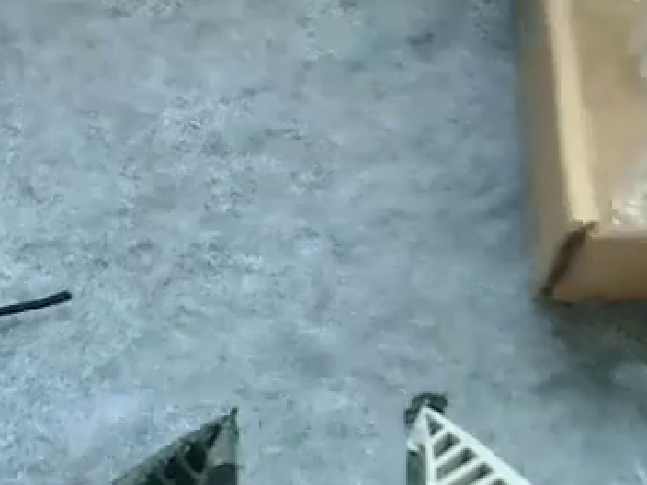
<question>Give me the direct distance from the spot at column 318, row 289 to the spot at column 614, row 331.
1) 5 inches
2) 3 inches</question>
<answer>2) 3 inches</answer>
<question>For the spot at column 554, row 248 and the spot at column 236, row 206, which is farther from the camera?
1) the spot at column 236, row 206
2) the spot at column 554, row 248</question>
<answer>1) the spot at column 236, row 206</answer>
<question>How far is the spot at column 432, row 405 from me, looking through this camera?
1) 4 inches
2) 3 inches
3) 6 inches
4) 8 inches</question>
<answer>4) 8 inches</answer>
